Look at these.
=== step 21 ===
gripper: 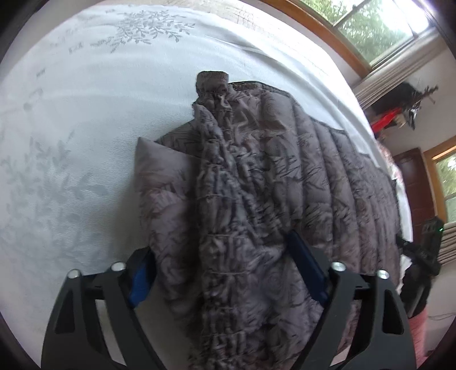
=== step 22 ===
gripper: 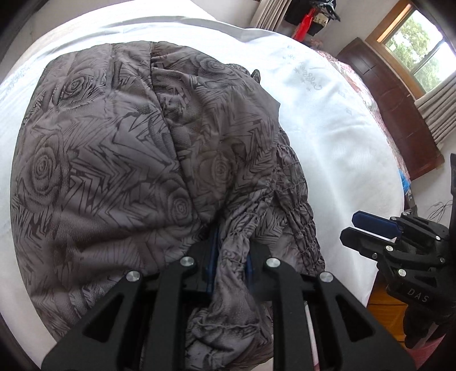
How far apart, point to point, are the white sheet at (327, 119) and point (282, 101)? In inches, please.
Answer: 4.5 inches
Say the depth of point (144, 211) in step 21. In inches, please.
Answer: 3.5 inches
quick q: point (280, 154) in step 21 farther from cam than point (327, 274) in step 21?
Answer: yes
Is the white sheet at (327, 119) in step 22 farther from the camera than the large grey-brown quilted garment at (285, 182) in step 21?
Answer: yes
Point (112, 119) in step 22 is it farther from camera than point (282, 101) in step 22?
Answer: no
